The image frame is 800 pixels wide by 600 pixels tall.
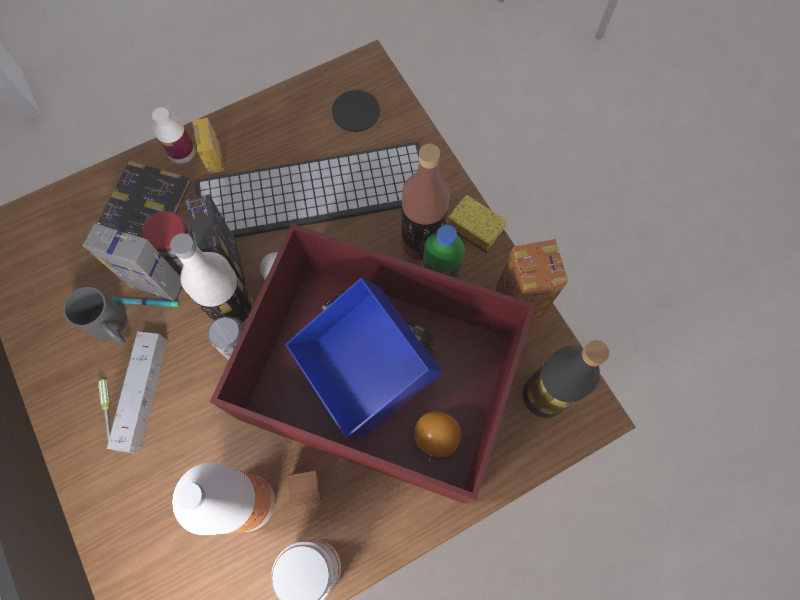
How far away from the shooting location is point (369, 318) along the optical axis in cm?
102.9

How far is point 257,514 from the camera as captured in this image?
91.6 cm

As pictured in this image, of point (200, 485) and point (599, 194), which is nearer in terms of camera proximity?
point (200, 485)

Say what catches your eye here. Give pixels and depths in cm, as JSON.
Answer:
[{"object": "keyboard", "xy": [312, 189], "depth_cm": 119.8}, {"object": "screwdriver", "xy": [104, 402], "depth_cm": 106.7}]

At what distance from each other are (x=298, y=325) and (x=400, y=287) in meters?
0.20

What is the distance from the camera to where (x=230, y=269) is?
0.96 m

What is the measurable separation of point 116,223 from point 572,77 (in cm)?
166.2

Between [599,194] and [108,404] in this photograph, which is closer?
[108,404]

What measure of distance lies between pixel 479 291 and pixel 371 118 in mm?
487

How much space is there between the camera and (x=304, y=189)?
1195 millimetres

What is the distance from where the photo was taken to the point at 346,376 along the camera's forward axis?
1027 mm

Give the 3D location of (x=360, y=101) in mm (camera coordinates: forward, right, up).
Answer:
(1275, -79, 398)

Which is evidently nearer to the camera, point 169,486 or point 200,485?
point 200,485

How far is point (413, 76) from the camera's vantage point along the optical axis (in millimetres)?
2217

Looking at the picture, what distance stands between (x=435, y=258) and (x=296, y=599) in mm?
530

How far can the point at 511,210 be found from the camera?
80.67 inches

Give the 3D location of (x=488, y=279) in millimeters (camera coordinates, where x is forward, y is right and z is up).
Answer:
(1156, 161, 37)

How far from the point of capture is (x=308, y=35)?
2272mm
